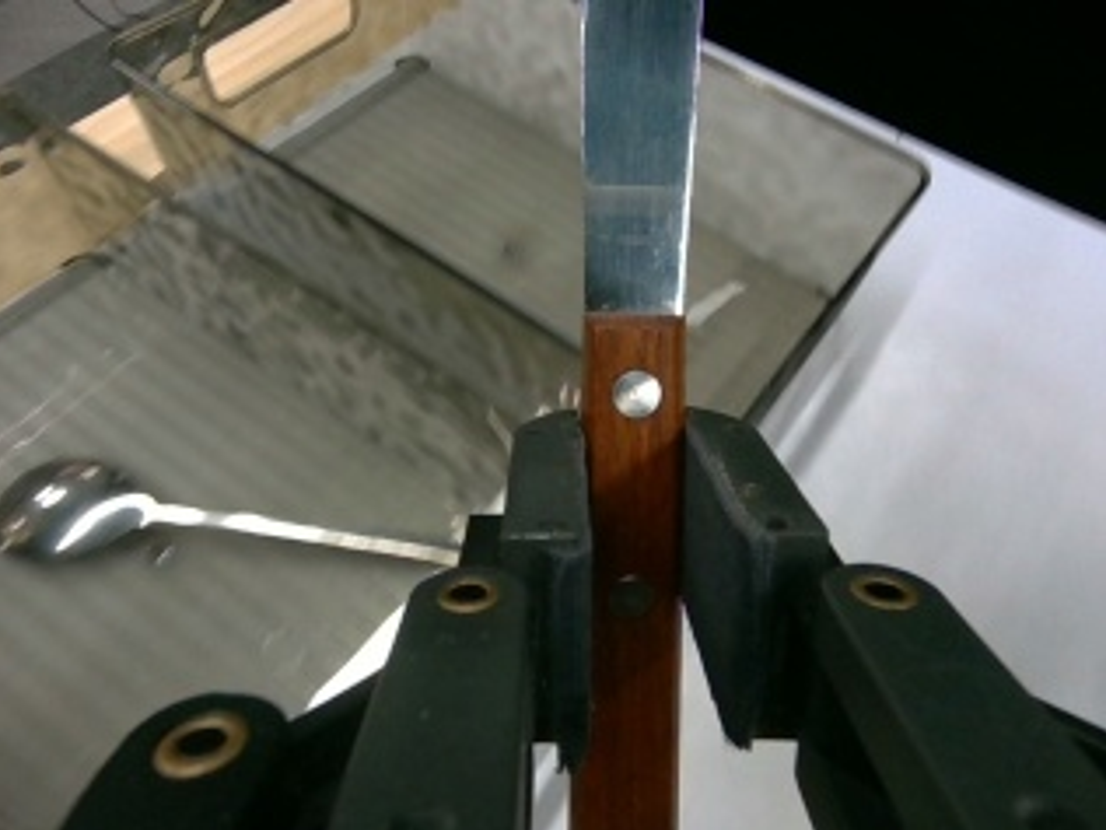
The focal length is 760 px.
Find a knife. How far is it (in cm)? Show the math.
Pixel: (631, 436)
Edge pixels: (582, 419), (683, 421)
Size in the image = √((683 - 582)² + (421 - 419)²) = 101 px
Physical size ≈ 1.2 cm
Depth = focal length · physical size / size in the image = 760 · 1.2 / 101 = 9.0 cm
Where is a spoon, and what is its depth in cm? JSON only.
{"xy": [89, 513], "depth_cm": 24.9}
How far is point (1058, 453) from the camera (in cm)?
30.7
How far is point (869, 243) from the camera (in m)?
0.309
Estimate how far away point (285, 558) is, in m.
0.254
